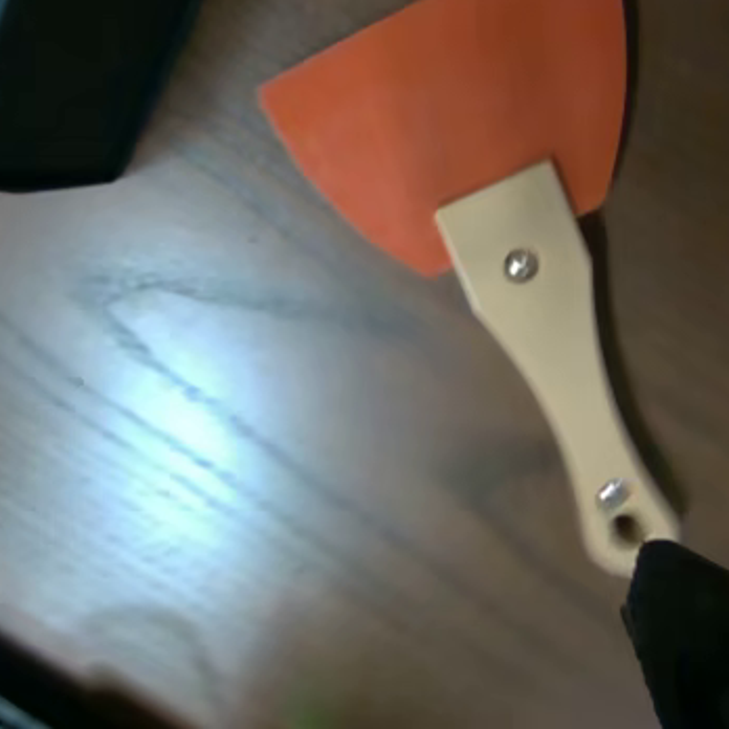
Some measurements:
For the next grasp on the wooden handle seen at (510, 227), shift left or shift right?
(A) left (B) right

B

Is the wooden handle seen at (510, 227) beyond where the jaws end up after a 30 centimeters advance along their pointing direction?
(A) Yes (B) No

B

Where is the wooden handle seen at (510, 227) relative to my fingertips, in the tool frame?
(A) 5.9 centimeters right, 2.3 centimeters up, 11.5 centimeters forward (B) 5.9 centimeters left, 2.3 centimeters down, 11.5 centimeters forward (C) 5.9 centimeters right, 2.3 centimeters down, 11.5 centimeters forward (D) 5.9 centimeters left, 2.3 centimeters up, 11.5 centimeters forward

A

